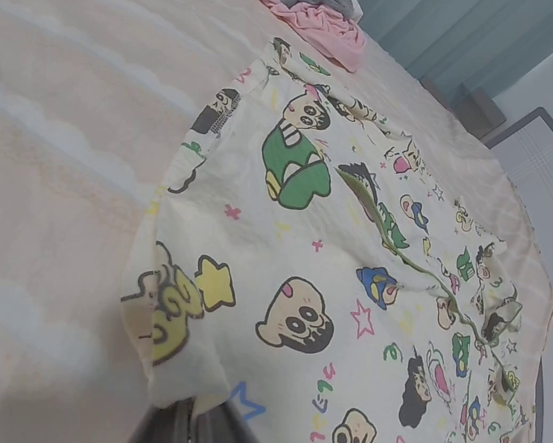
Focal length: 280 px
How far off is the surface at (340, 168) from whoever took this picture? The surface at (340, 168) lies at roughly 20.2 cm from the camera.
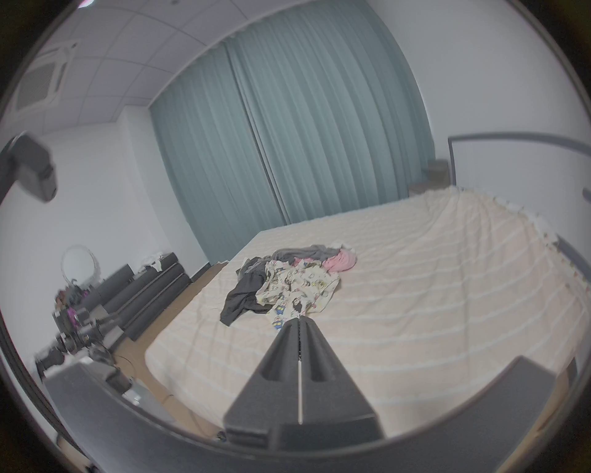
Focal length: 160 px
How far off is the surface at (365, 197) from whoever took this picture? The surface at (365, 197) lies at roughly 150.2 cm from the camera.
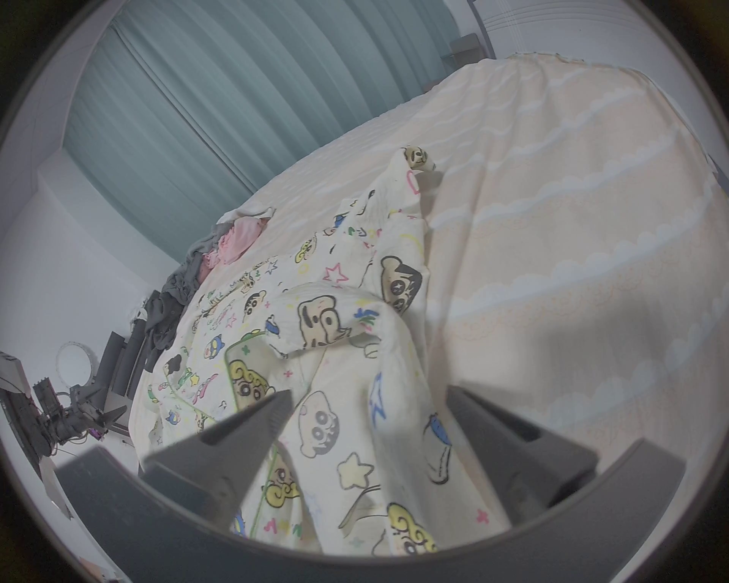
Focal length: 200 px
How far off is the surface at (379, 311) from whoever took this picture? The surface at (379, 311) lies at roughly 9.3 cm from the camera.
